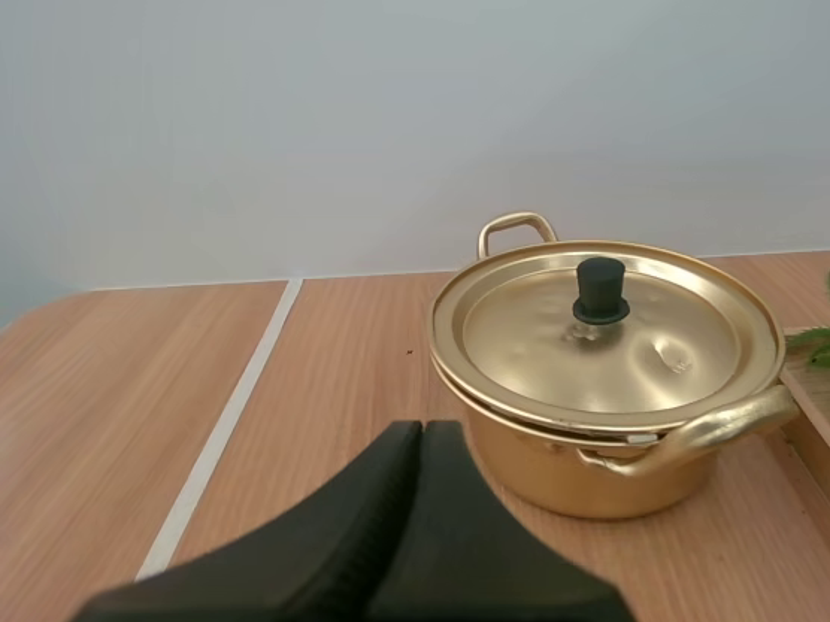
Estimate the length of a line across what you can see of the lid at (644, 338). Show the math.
Real span ≈ 16.3 cm
Opposite edges: (430, 334), (782, 342)
Span in pixels = sqrt((782 - 430)^2 + (342 - 334)^2) = 352 px
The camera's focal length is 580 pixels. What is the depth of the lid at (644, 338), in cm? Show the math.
Distance = focal length * real span / span in pixels = 580 * 16.3 / 352 = 26.9 cm
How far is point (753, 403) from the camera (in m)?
0.200
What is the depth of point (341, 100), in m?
0.424
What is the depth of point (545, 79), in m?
0.421
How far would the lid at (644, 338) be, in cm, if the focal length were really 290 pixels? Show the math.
Distance = focal length * real span / span in pixels = 290 * 16.3 / 352 = 13.4 cm
